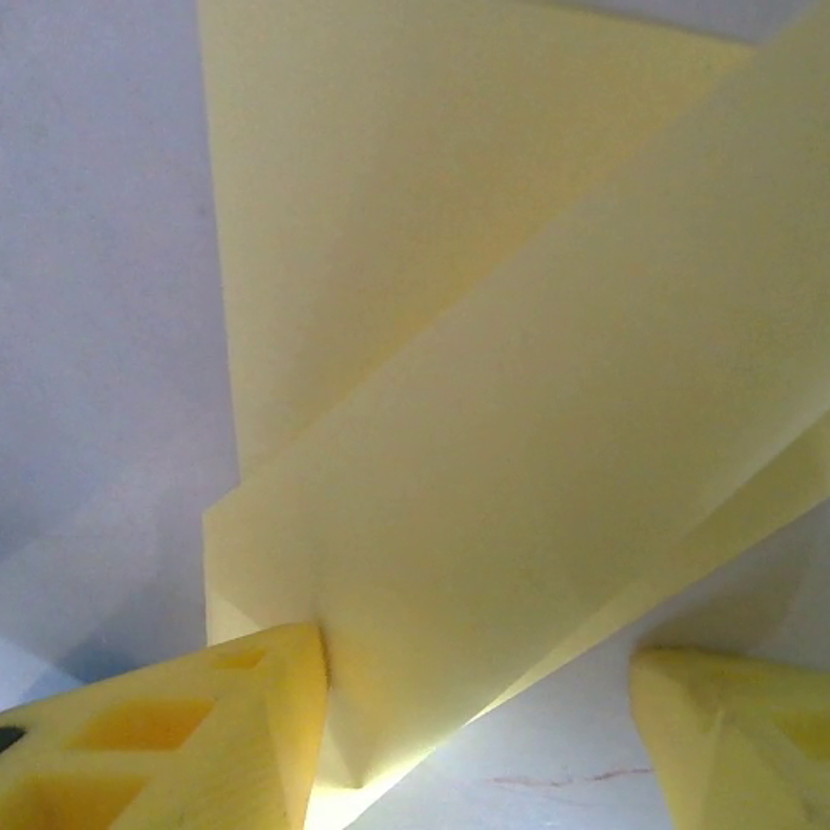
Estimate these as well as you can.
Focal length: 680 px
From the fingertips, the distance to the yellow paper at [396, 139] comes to 0.068 m.
